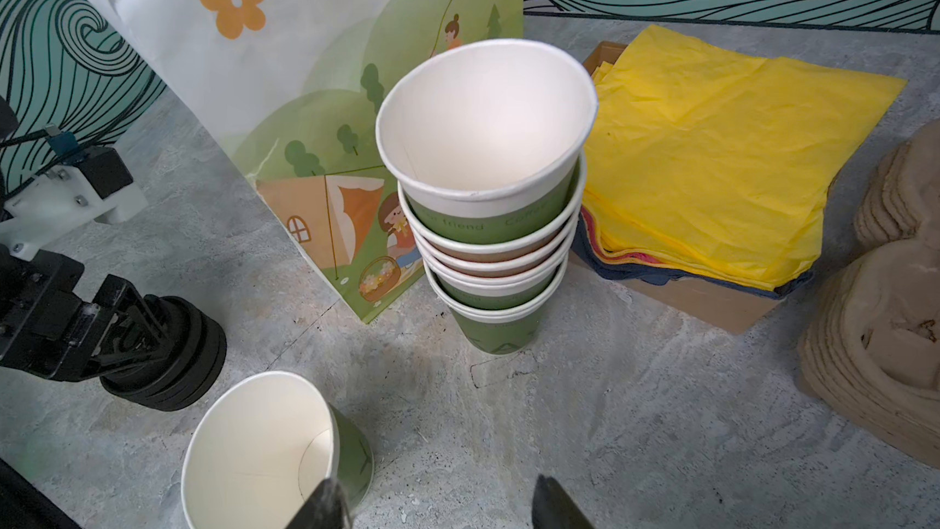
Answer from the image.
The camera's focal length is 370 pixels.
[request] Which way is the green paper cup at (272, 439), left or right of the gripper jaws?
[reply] Left
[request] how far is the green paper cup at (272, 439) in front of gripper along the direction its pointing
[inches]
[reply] 5.1 in
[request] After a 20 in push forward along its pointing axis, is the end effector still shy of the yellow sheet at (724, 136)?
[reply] No
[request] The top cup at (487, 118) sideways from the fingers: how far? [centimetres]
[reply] 2.7 cm right
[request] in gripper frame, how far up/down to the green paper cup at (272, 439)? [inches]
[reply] 4.8 in down
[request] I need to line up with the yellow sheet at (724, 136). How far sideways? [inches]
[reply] 9.8 in right
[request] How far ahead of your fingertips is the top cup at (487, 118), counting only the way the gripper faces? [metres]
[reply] 0.140 m
